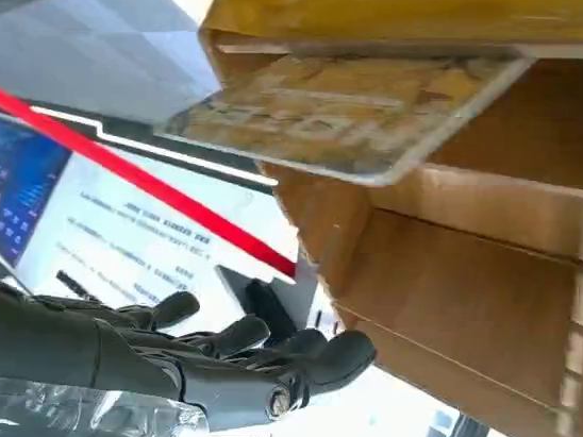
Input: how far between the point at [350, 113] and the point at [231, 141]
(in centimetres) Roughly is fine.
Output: 2 centimeters.
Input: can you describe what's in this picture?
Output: a dark robotic hand with jointed fingers reaches in near an open brown box or compartment with a clear flap-like panel, with a red strip and a white printed surface behind it.
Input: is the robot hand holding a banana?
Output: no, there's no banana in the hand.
